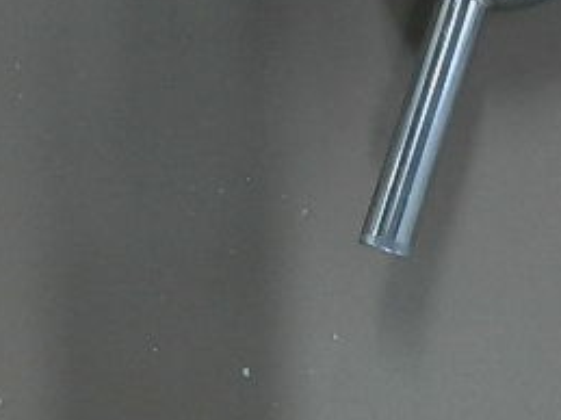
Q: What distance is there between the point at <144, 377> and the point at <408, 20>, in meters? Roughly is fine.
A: 0.18 m
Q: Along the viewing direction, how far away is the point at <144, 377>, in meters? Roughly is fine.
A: 0.41 m
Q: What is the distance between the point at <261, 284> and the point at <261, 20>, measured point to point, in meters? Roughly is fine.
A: 0.11 m
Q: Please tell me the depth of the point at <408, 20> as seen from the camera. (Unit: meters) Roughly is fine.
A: 0.39 m
